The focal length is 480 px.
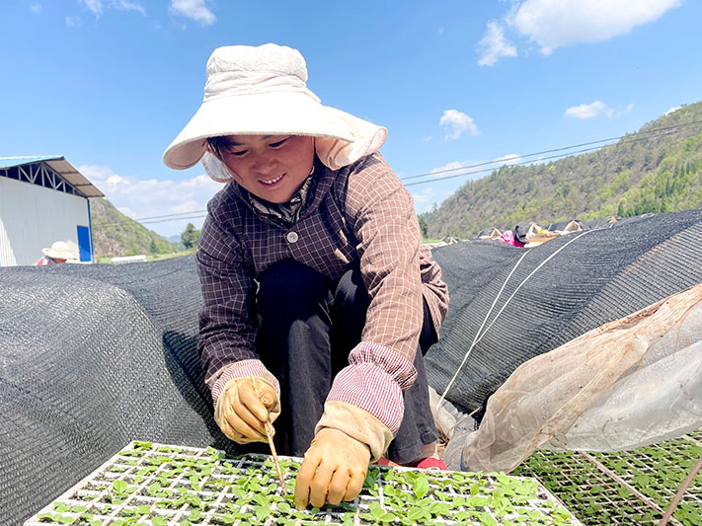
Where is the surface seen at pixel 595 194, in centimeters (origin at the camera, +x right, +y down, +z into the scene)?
(1879, -523, 3718)

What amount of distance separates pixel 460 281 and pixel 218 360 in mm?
1653

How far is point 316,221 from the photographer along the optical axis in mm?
1075

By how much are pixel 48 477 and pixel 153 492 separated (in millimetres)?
222

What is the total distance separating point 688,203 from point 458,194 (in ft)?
109

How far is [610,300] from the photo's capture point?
4.70 ft

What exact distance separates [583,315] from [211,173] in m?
1.15

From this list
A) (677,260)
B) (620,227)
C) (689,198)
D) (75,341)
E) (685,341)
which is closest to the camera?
(685,341)

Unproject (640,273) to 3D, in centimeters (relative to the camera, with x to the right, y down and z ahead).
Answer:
(85, 3, 143)

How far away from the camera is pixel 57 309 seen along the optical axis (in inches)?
44.0

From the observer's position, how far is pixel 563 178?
46.6m

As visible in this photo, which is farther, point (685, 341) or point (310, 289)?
point (310, 289)

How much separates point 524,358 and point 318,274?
0.84 m

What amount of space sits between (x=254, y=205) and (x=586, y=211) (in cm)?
3864

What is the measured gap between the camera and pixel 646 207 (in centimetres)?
2615

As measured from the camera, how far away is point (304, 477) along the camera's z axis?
66 centimetres

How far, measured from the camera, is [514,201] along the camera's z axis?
158ft

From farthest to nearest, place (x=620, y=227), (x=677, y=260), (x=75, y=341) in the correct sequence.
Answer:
(x=620, y=227) > (x=677, y=260) > (x=75, y=341)

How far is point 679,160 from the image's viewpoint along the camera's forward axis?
32.6 m

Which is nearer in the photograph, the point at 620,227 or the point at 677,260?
the point at 677,260

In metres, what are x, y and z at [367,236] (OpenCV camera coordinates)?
(0.03, -0.05, 0.97)

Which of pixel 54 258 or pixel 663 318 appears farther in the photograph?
pixel 54 258

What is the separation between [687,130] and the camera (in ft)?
119
